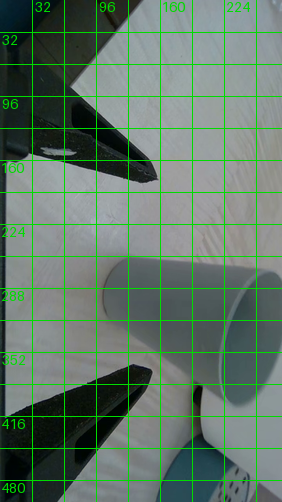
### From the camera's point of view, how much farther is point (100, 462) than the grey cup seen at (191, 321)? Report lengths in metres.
0.086 metres

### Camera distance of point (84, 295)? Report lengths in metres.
0.197 metres

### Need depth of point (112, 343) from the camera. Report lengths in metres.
0.219 metres

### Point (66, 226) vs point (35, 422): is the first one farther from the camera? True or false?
true

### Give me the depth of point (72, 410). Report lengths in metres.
0.092 metres

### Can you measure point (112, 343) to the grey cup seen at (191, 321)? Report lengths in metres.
0.104 metres

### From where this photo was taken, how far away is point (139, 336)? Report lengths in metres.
0.182 metres

